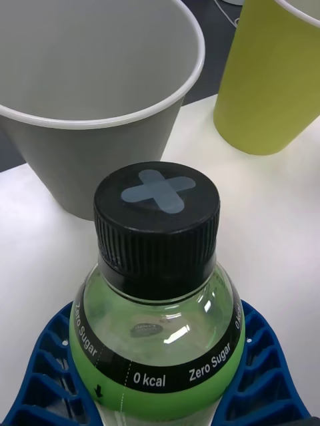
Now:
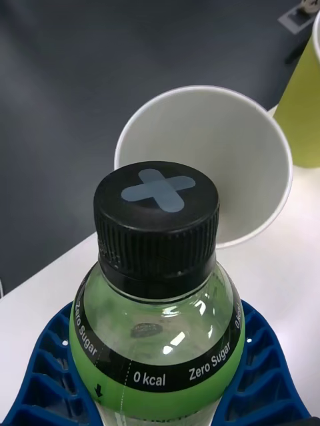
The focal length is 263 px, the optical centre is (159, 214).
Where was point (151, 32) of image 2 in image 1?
hidden
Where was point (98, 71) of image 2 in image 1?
hidden
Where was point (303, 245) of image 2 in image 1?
[237, 235]
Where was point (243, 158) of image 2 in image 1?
[162, 91]
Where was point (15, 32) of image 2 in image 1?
out of view
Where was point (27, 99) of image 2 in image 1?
out of view
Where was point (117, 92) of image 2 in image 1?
hidden
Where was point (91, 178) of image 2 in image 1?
hidden
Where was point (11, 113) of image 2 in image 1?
out of view
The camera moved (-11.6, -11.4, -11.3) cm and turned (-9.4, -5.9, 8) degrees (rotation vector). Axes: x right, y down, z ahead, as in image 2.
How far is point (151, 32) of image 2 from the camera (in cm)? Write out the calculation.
Match in image 1: hidden, so can't triangulate
Estimated depth ≈ 156.0 cm
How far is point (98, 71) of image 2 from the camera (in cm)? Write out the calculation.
Match in image 1: hidden, so can't triangulate
Estimated depth ≈ 149.5 cm
